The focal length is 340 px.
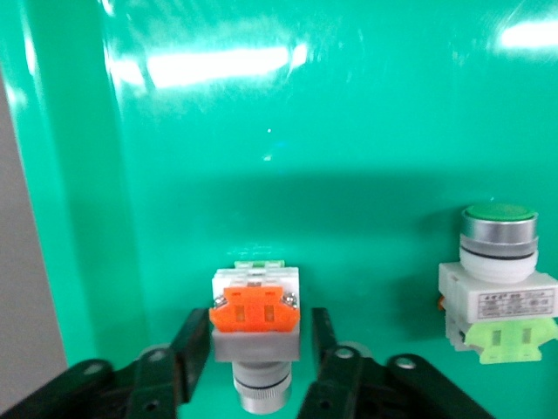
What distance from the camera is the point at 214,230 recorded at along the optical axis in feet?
0.517

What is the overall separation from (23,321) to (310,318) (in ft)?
0.486

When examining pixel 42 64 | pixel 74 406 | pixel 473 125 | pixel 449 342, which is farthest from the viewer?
pixel 449 342

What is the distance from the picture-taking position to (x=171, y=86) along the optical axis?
0.143 meters

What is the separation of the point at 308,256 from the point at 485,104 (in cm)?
10.1

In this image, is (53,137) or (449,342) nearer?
(53,137)

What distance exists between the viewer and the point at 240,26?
13.7cm

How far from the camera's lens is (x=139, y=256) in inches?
6.33

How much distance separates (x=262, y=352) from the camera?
5.56 inches

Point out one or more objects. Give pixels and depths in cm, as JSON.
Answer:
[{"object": "white-bodied button", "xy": [255, 336], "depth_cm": 14.0}]

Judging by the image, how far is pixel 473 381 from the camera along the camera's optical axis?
17.3 centimetres

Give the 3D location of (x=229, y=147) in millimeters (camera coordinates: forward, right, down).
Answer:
(148, -23, -29)

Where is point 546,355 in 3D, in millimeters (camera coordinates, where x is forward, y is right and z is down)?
(168, 133, 71)

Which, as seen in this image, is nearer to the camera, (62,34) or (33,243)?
(62,34)

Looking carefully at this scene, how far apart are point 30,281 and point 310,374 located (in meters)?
0.150

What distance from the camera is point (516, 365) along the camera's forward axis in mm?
170

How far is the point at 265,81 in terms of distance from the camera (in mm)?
141

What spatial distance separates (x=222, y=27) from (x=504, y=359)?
0.583 feet
